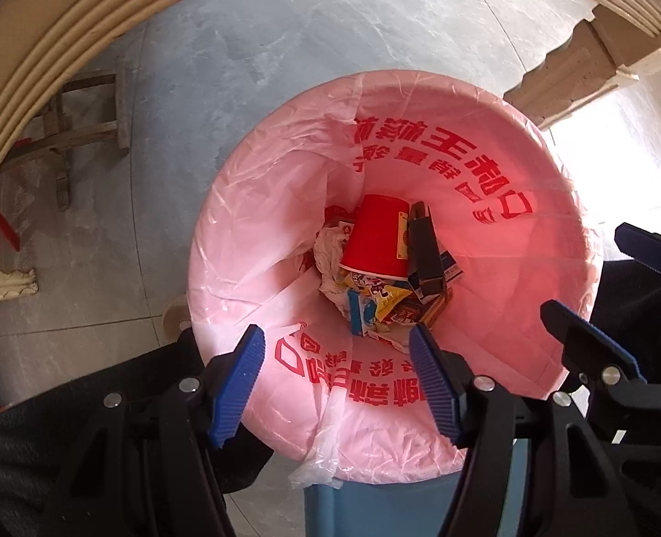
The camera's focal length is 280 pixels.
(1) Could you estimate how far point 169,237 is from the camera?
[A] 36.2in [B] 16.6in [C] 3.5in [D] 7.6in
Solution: [B]
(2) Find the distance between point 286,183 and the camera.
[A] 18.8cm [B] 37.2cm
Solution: [A]
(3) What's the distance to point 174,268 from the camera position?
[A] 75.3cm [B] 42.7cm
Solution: [B]
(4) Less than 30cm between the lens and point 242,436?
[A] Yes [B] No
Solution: [A]
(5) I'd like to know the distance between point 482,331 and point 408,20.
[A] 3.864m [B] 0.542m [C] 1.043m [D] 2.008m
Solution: [B]
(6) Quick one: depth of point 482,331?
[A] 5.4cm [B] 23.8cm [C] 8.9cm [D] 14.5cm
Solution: [B]
